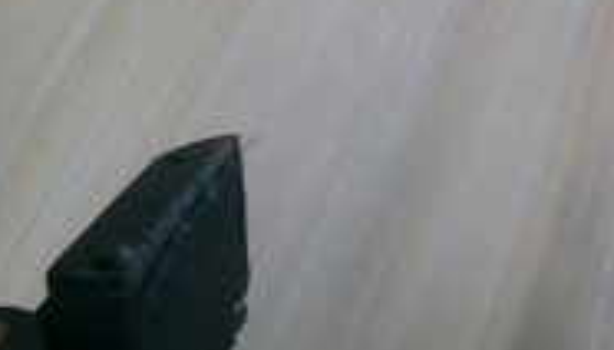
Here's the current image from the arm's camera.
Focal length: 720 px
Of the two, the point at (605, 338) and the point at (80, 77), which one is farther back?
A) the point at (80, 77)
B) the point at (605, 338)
A
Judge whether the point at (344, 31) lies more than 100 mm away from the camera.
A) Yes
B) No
A
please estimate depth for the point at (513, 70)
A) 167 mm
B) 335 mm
A
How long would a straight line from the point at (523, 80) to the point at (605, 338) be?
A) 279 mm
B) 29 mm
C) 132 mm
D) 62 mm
D
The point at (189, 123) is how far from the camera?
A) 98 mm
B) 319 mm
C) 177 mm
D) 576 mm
C
